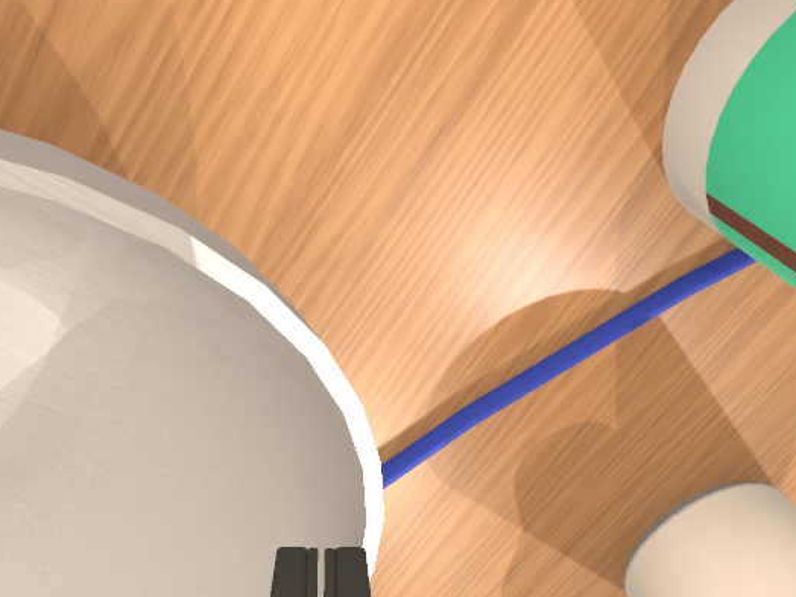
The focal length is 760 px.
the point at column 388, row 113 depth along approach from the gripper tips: 7 cm
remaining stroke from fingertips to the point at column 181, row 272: 3 cm
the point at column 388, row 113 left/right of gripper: Right
